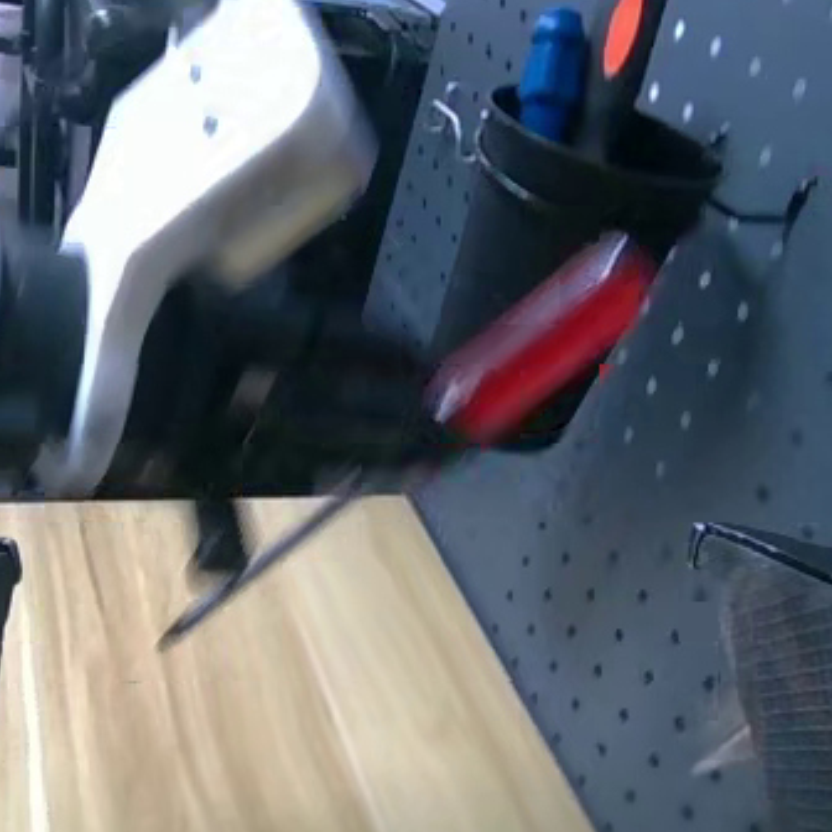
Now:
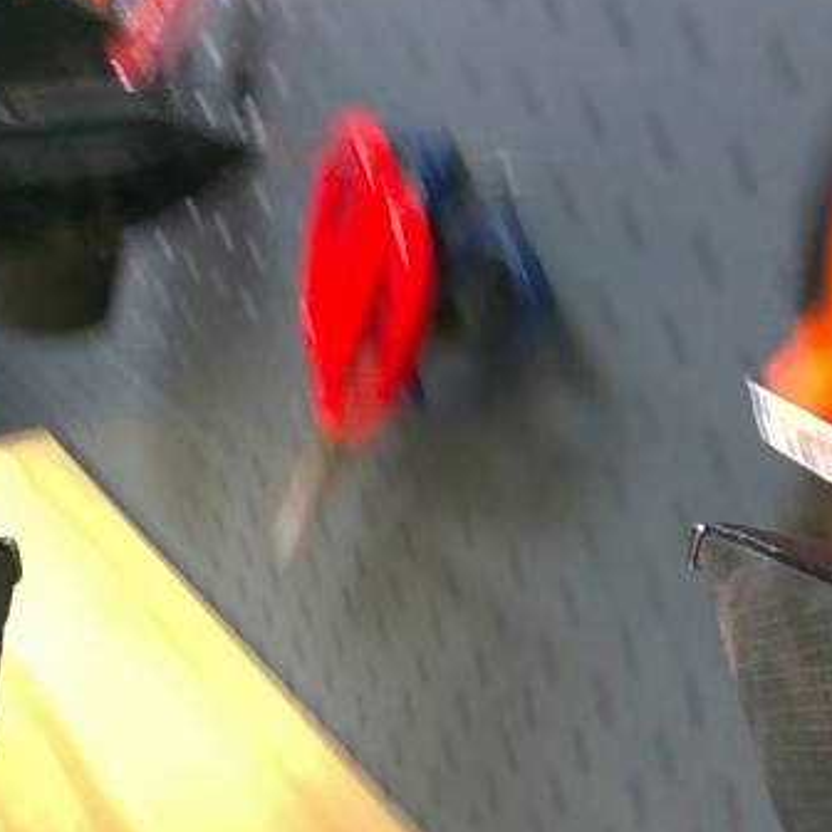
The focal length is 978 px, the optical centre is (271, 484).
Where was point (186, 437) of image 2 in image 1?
[585, 568]
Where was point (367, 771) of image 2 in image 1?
out of view
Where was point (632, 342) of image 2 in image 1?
out of view
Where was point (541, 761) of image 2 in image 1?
out of view
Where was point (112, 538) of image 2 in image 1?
[456, 636]
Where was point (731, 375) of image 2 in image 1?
out of view
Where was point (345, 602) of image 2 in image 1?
out of view
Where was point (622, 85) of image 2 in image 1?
out of view
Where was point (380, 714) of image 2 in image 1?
out of view
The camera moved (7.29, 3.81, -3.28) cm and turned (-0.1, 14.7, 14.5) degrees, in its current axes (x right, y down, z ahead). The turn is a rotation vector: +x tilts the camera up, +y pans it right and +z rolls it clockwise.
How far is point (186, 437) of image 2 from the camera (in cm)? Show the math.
In image 1: (585, 568)
Lens distortion: small
With the camera's turn undone = (585, 568) rotated by (0.1, -14.7, -14.5) degrees = (337, 516)
Disparity in x = 337 - 186 = 151 px
Pixels from centre = 337 - 271 = 66 px
Depth = (focal length * move right - pixels from centre * move ahead) / disparity = (978 * 7.29 - 66 * (-3.28)) / 151 = (7129.62 - (-216.48)) / 151 = 7346.1 / 151 = 48.6 cm
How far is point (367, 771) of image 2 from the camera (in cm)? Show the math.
In image 1: out of view, so can't triangulate
Estimated depth ≈ 43.1 cm
